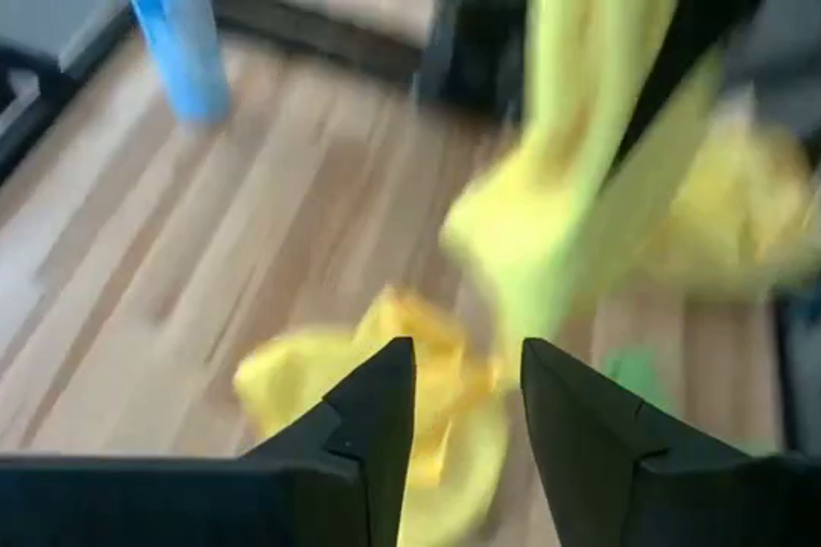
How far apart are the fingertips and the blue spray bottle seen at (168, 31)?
The gap is 427 millimeters.
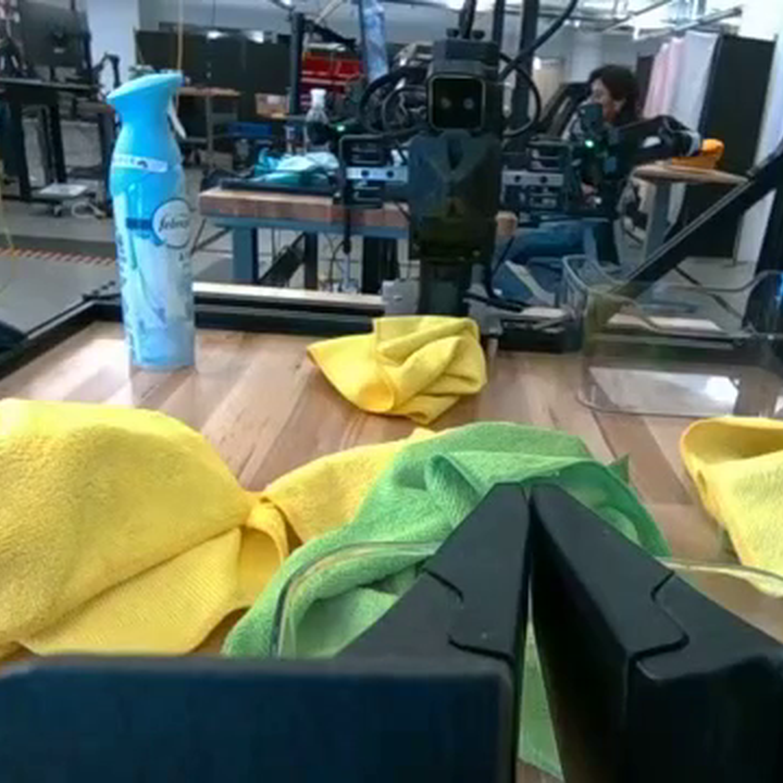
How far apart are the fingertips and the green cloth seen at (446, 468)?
The gap is 246 millimeters.
